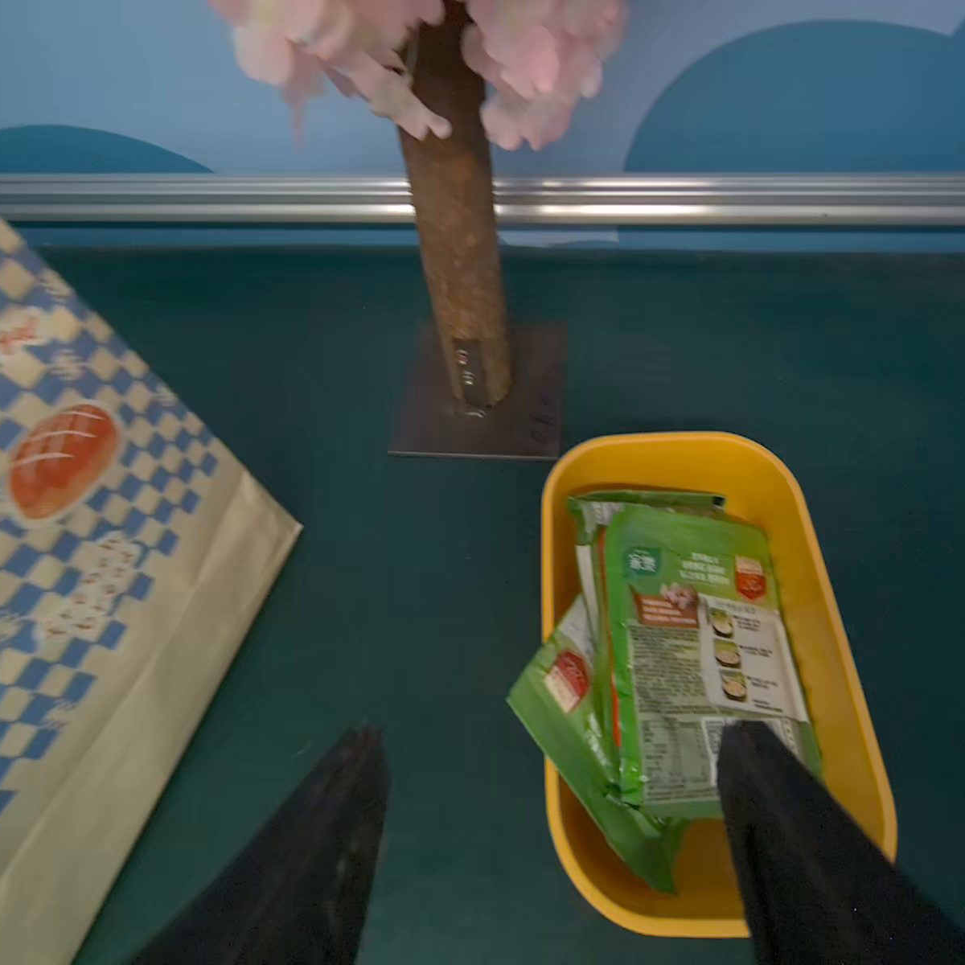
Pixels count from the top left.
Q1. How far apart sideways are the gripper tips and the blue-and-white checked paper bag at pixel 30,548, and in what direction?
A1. left by 0.222 m

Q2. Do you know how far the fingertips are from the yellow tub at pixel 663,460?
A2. 0.301 m

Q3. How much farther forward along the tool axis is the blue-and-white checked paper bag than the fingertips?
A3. 0.126 m

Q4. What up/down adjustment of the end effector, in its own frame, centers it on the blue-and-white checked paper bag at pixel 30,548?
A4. down by 0.050 m

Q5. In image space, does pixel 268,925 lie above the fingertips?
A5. no

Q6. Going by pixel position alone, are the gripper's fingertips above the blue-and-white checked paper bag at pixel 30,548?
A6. no

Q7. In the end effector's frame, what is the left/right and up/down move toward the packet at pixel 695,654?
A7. right by 0.088 m and down by 0.152 m

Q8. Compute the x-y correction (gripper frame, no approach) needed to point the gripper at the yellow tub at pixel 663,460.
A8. right by 0.082 m and down by 0.085 m

